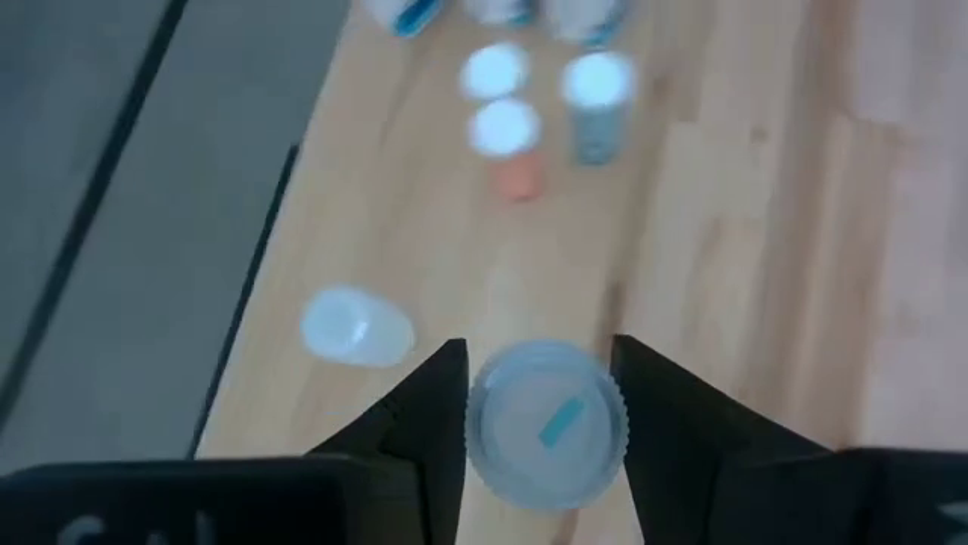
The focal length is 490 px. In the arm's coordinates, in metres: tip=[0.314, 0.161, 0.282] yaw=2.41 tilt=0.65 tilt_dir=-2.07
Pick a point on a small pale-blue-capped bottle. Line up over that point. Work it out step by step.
Small pale-blue-capped bottle: pixel (545, 432)
Going straight down, the gripper lands at: (534, 364)
Error right in the picture ≈ 0.003 m
Error up in the picture ≈ -0.014 m
Picture right, in the arm's axes = (cos(yaw), sin(yaw)) = (cos(2.41), sin(2.41)) = (-0.744, 0.668)
Picture up, in the arm's axes = (-sin(yaw), cos(yaw)) = (-0.668, -0.744)
Move = error right * picture right + error up * picture up = 0.003 * (-0.744, 0.668) + (-0.014) * (-0.668, -0.744) = (0.007, 0.012) m
Goal = tip + move = (0.314, 0.161) + (0.007, 0.012) = (0.321, 0.173) m
Distance to move = sqrt(0.007^2 + 0.012^2) = 0.014 m
Lined up already (within 0.02 m)? 0.014 < 0.02, so yes
